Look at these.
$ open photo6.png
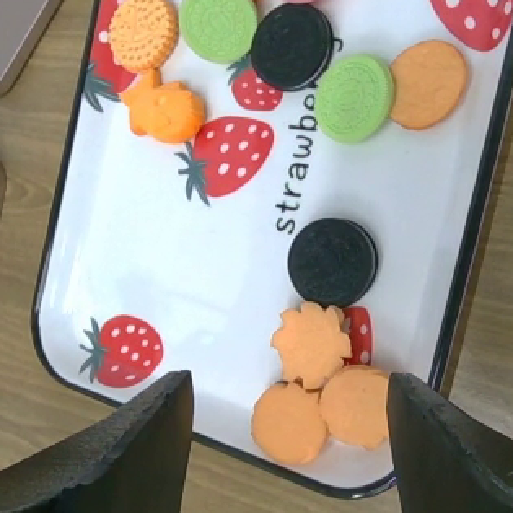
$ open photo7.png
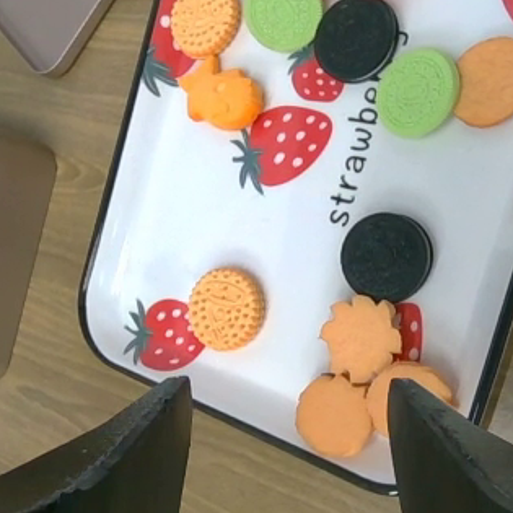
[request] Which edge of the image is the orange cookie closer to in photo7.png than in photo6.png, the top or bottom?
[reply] bottom
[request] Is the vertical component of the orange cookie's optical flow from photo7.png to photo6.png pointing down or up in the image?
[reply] up
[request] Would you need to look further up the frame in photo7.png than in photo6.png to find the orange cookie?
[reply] no
